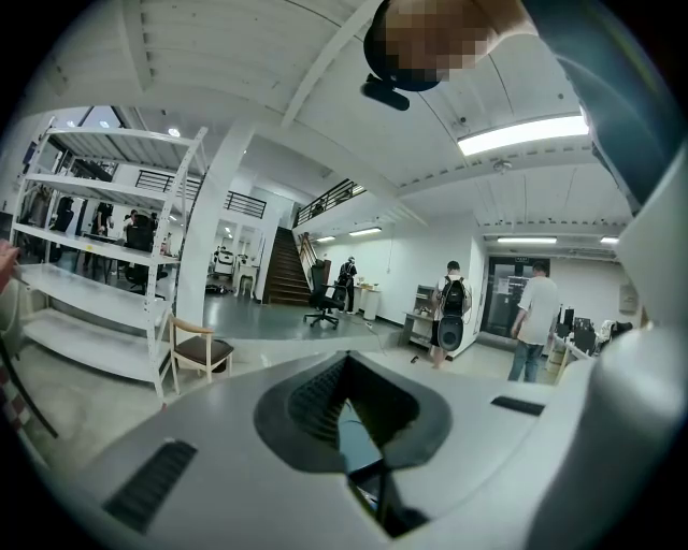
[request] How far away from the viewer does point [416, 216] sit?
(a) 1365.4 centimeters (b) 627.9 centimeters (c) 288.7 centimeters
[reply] (c) 288.7 centimeters
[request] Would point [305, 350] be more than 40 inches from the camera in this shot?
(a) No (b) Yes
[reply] (b) Yes
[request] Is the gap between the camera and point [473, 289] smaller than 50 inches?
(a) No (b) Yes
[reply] (a) No
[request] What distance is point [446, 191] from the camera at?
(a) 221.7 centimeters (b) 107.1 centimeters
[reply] (a) 221.7 centimeters
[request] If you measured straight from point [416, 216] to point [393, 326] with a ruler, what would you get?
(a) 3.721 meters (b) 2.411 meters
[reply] (b) 2.411 meters
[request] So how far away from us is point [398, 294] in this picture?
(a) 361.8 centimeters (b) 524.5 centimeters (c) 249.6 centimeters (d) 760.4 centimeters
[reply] (a) 361.8 centimeters
